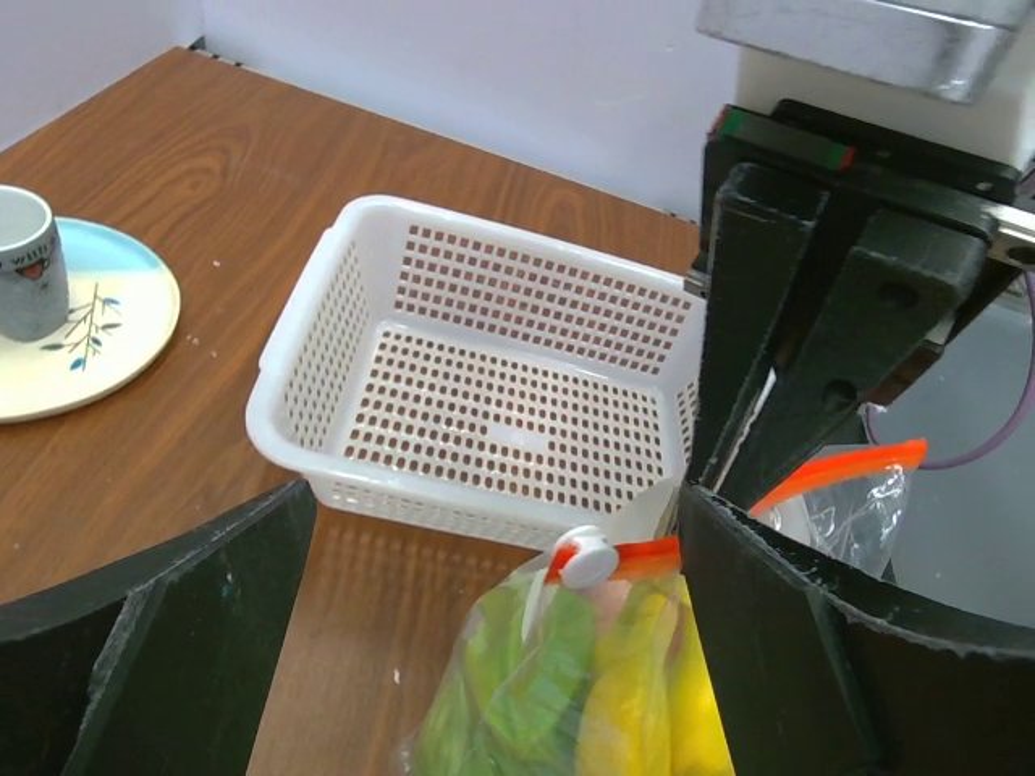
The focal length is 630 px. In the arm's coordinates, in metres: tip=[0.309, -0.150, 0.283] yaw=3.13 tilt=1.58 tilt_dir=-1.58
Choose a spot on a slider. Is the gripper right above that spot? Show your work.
Slider: pixel (582, 558)
Spot straight below the gripper: (392, 760)
Error right in the image ≈ 0.026 m
Error up in the image ≈ -0.006 m, ignoring height (the point only appears above the landing spot because of the viewpoint)
Image right, in the arm's axes = (cos(yaw), sin(yaw)) = (cos(3.13), sin(3.13)) = (-1.000, 0.012)
Image up, in the arm's axes = (-sin(yaw), cos(yaw)) = (-0.012, -1.000)
Move = error right × image right + error up × image up = 0.026 × (-1.000, 0.012) + (-0.006) × (-0.012, -1.000) = (-0.026, 0.006) m
Goal = tip + move = (0.309, -0.150) + (-0.026, 0.006) = (0.283, -0.144) m
Length of the move = √((-0.026)² + 0.006²) = 0.027 m
Lined up (within 0.02 m)? 0.027 ≥ 0.02, so no
